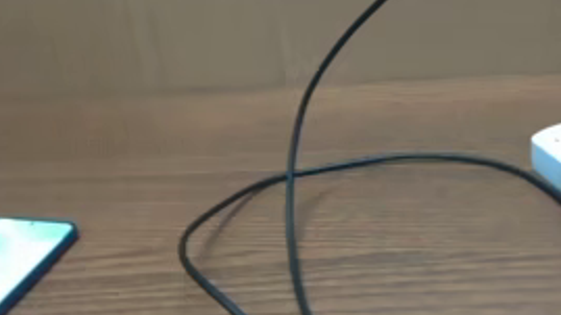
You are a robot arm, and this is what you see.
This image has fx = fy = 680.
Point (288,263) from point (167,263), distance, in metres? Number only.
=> 0.080
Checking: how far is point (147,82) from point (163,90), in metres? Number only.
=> 0.019
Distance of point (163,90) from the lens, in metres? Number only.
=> 0.697
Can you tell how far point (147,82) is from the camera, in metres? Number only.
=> 0.697
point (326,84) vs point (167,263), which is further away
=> point (326,84)
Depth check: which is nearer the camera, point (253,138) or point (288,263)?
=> point (288,263)
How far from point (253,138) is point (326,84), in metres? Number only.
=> 0.112
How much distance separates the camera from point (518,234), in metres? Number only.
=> 0.407
